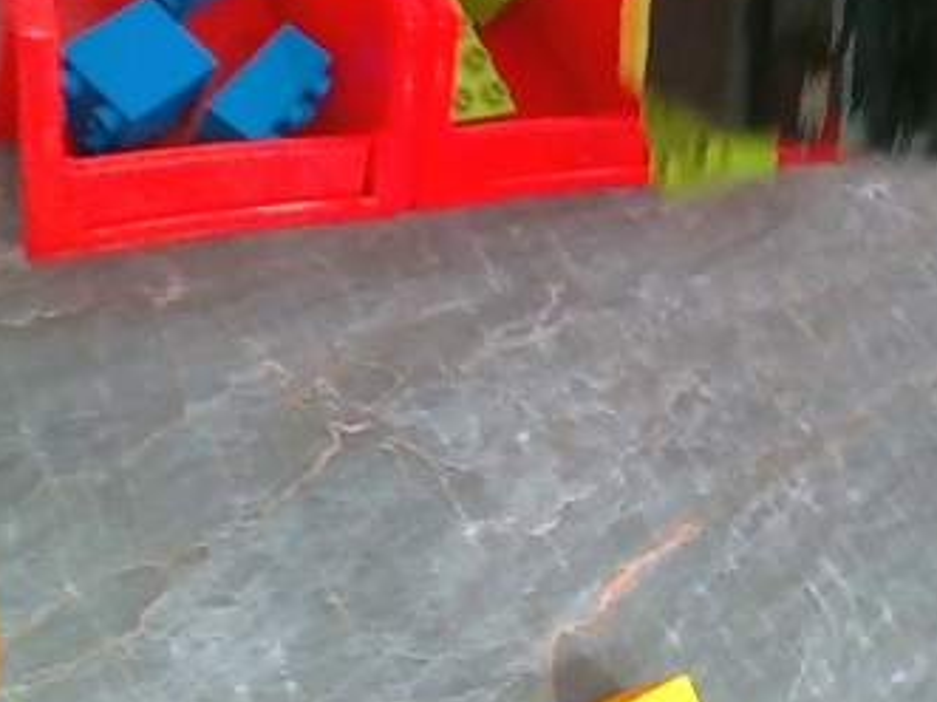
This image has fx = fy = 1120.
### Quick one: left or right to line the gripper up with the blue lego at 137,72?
left

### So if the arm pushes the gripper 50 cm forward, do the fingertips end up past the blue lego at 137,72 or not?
Yep.

